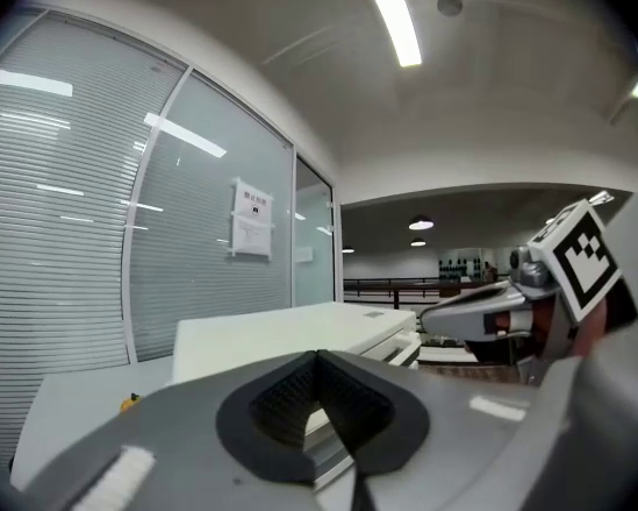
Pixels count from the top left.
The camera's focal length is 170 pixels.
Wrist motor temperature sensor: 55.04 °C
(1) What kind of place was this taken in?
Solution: It looks like an indoor office or lab space with glass partition walls and ceiling lights.
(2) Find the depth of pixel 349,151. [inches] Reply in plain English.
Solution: Approximately 97.2 in.
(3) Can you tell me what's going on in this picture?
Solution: A wide-angle view past a gripper's dark jaws shows a white boxy object, a glass partition with a paper notice on it, and another device with a black-and-white marker on the right.
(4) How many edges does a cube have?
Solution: A cube has 12 edges.
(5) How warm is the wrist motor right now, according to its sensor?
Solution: 55.04 °C
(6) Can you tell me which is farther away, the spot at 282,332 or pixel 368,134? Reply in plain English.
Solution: Pixel 368,134 is farther.
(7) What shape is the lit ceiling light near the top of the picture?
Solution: A long, thin rectangle
